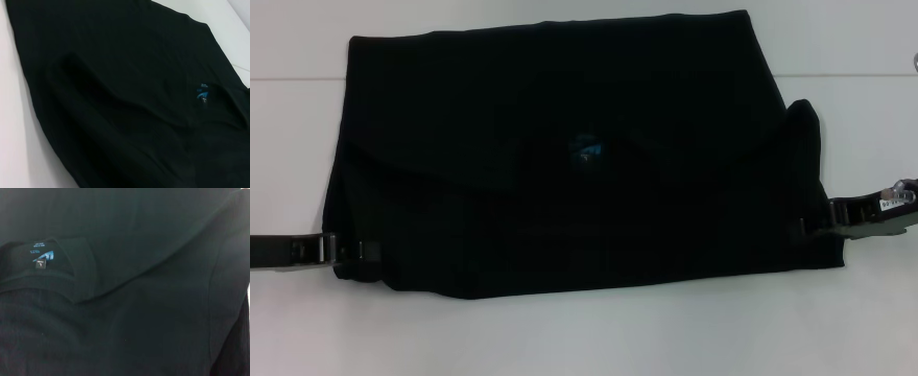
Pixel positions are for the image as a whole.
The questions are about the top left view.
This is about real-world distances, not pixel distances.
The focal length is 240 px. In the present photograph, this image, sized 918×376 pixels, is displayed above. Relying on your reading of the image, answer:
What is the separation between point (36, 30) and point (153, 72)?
17.7 cm

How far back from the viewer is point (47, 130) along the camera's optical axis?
0.201 m

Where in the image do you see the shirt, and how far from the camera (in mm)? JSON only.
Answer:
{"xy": [117, 98], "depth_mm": 271}

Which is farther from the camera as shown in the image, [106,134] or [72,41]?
[72,41]

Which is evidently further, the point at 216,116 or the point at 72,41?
the point at 216,116

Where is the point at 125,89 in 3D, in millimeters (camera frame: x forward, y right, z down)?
(292, 5, -8)

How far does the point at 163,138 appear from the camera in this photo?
283mm

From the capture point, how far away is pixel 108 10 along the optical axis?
0.375 m

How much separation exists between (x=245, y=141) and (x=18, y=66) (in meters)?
0.370

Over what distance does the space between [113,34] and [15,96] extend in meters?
0.190

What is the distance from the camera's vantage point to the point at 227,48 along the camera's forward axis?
0.653 meters

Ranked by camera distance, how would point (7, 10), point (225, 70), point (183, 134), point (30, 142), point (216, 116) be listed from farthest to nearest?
1. point (225, 70)
2. point (216, 116)
3. point (183, 134)
4. point (7, 10)
5. point (30, 142)

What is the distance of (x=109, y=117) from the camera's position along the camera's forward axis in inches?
9.96

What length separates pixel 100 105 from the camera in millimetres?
254

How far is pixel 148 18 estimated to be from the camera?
451 millimetres

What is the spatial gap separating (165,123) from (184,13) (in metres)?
0.377

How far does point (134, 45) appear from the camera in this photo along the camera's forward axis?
373mm

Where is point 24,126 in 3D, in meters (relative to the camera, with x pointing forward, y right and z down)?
(0.193, -0.079, 0.025)
